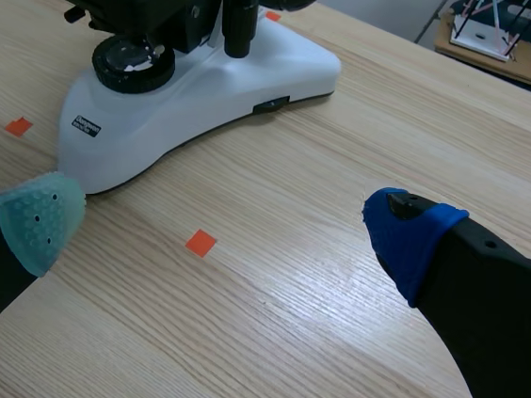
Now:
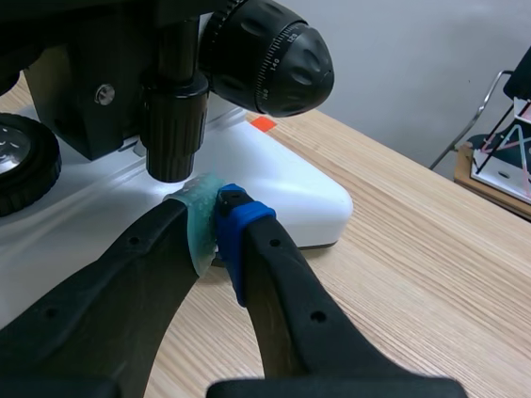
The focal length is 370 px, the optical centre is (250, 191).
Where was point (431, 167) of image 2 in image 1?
[416, 40]
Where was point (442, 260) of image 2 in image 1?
[403, 97]
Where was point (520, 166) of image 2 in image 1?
[494, 25]
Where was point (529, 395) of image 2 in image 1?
[448, 162]
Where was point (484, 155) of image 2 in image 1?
[463, 19]
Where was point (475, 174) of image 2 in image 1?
[454, 39]
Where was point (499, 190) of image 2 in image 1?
[475, 51]
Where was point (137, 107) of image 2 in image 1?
[208, 17]
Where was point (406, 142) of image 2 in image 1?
[393, 16]
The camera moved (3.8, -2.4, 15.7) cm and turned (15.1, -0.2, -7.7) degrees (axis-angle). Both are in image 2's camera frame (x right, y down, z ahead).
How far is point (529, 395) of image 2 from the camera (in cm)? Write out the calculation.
In image 1: (448, 162)
Lens distortion: small
With the camera's turn undone = (448, 162) rotated by (-15.1, 0.2, 7.7) degrees = (450, 288)
Disparity in y = 288 - 395 = -107 px
Pixels from centre = 288 - 191 = 97 px
Depth = (focal length · move down - pixels from centre · move ahead) / disparity = (370 · (-2.4) - 97 · 15.7) / (-107) = (-888 - 1522.9) / (-107) = -2410.9 / (-107) = 22.5 cm
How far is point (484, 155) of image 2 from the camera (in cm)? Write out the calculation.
In image 1: (463, 19)
Lens distortion: small
With the camera's turn undone = (463, 19) rotated by (-15.1, 0.2, 7.7) degrees = (463, 154)
Disparity in x = 463 - 484 = -21 px
Pixels from centre = 463 - 250 = 213 px
Depth = (focal length · move right - pixels from centre · move ahead) / disparity = (370 · 3.8 - 213 · 15.7) / (-21) = (1406 - 3344.1) / (-21) = -1938.1 / (-21) = 92.3 cm
